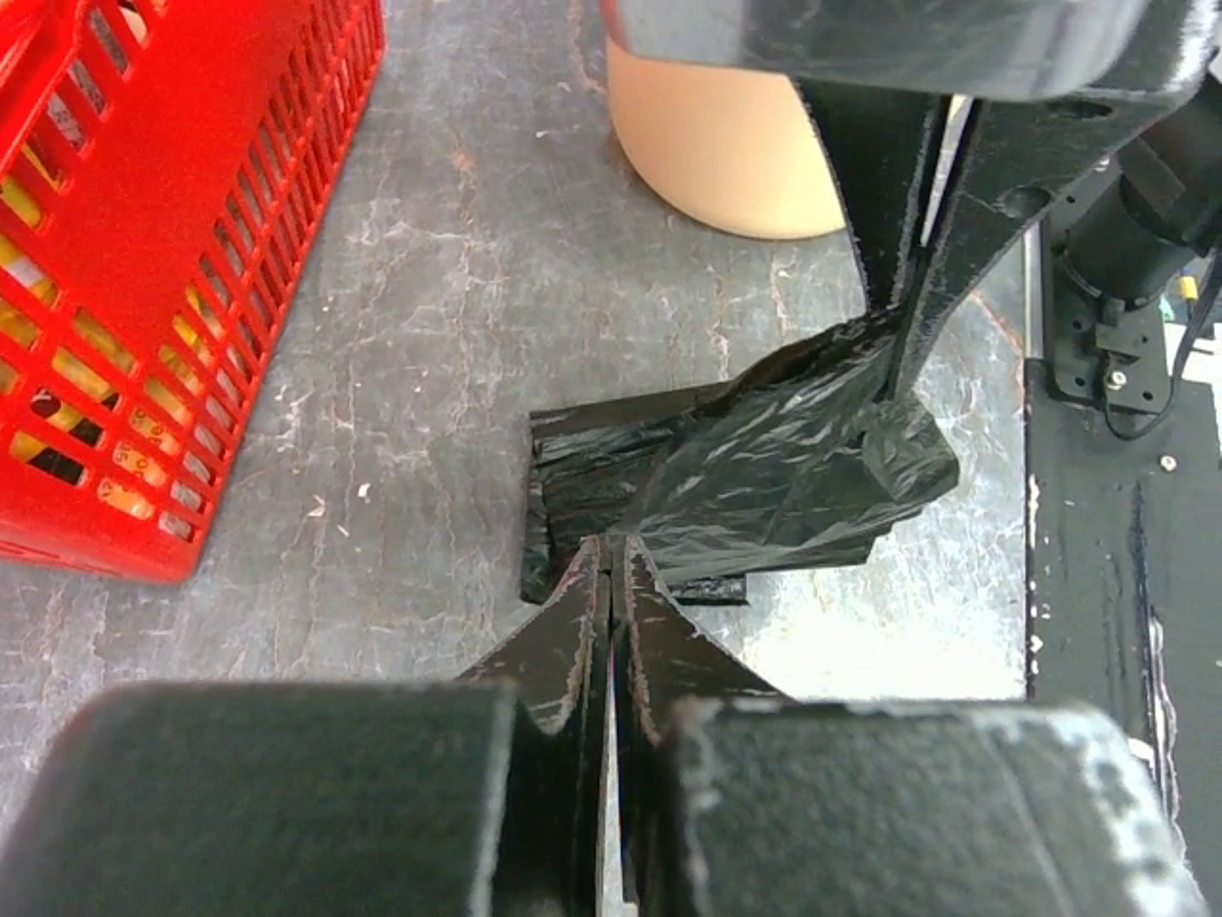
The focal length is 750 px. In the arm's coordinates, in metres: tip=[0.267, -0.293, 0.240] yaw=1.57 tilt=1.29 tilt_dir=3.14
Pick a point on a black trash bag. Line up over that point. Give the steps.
Black trash bag: at (783, 467)
Going straight down, the gripper lands at: (611, 699)
Offset right in the picture: about 0.039 m
Offset up in the picture: about 0.027 m
Picture right, in the arm's axes = (cos(yaw), sin(yaw)) = (cos(1.57), sin(1.57)) = (0.001, 1.000)
Picture up, in the arm's axes = (-sin(yaw), cos(yaw)) = (-1.000, 0.001)
Move = offset right * picture right + offset up * picture up = 0.039 * (0.001, 1.000) + 0.027 * (-1.000, 0.001) = (-0.027, 0.039) m
Target = tip + move = (0.267, -0.293) + (-0.027, 0.039) = (0.240, -0.254) m
Length of the move = sqrt((-0.027)^2 + 0.039^2) = 0.047 m
Lined up already (within 0.02 m)? 0.047 >= 0.02, so no
